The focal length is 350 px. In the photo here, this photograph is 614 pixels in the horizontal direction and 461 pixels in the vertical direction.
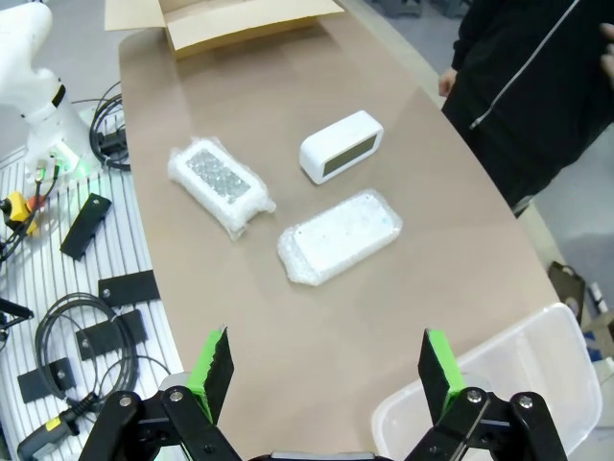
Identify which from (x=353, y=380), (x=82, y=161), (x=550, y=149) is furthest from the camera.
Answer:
(x=82, y=161)

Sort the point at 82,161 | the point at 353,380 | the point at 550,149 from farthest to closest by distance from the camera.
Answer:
the point at 82,161, the point at 550,149, the point at 353,380

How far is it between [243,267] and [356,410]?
25.7 centimetres

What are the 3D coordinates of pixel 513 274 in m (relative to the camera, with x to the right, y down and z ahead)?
(0.332, 0.050, 0.474)

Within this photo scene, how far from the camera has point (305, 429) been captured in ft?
1.348

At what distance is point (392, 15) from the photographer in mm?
2021

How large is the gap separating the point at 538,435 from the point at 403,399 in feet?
1.241

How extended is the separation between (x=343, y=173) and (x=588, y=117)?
47.4 centimetres

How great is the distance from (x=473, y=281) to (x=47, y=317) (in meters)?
0.774

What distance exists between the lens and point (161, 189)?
57.5cm

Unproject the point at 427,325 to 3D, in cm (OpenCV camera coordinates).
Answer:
(17.7, 11.6, 45.5)

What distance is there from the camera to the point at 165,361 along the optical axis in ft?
1.873

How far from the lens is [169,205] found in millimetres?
560

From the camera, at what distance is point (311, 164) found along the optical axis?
53.0cm

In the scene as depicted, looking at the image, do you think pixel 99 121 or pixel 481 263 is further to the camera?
pixel 99 121

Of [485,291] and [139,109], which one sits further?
[139,109]

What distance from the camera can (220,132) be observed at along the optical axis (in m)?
0.619

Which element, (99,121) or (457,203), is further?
(99,121)

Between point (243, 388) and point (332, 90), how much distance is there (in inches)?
21.76

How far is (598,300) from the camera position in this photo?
1246 mm

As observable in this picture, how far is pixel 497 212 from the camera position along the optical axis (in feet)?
1.700

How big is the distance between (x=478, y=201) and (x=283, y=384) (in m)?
0.418

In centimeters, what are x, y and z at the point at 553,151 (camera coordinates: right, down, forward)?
(50.5, -18.0, 55.4)
